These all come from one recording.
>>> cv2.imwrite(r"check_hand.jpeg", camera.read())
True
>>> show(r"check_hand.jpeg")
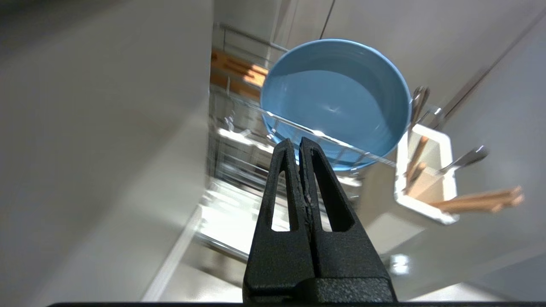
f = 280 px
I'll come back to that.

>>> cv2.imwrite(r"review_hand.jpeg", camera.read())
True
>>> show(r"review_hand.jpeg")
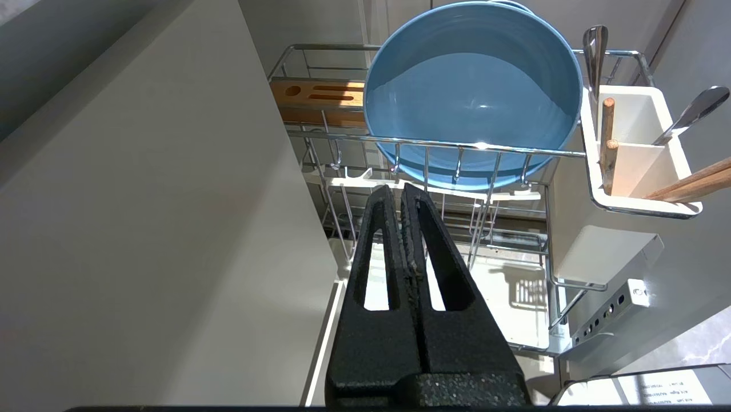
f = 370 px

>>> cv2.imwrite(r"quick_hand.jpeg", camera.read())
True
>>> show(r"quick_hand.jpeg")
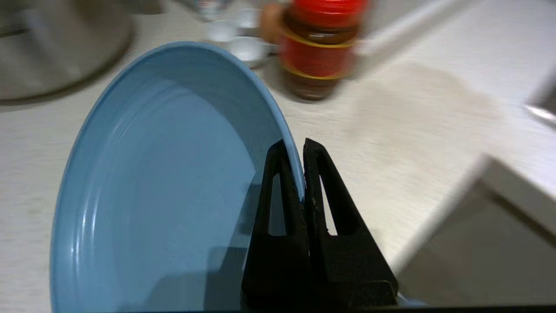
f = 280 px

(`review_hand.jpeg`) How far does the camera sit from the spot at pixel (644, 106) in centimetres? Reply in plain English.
By my estimate, the spot at pixel (644, 106) is 37.1 cm from the camera.

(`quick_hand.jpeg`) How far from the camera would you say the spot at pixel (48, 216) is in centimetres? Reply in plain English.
In camera coordinates, the spot at pixel (48, 216) has a depth of 25.8 cm.

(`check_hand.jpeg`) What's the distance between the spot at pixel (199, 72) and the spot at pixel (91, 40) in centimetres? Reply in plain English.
Between the spot at pixel (199, 72) and the spot at pixel (91, 40), the distance is 11.2 cm.

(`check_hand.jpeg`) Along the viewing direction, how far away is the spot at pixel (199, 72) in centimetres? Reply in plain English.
Measured from the camera, the spot at pixel (199, 72) is 22.8 cm away.

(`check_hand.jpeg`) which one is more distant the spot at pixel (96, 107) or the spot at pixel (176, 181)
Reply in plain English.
In terms of distance to the camera, between the spot at pixel (96, 107) and the spot at pixel (176, 181) the larger belongs to the spot at pixel (176, 181).

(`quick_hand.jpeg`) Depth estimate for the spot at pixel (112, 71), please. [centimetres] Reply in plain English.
The spot at pixel (112, 71) lies at roughly 36.9 cm from the camera.

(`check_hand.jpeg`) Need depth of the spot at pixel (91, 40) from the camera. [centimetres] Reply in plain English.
Looking through the camera, the spot at pixel (91, 40) is about 11.9 cm away.

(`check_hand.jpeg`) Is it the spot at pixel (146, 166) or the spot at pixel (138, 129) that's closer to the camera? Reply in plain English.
Of the spot at pixel (146, 166) and the spot at pixel (138, 129), the shallower in depth is the spot at pixel (138, 129).

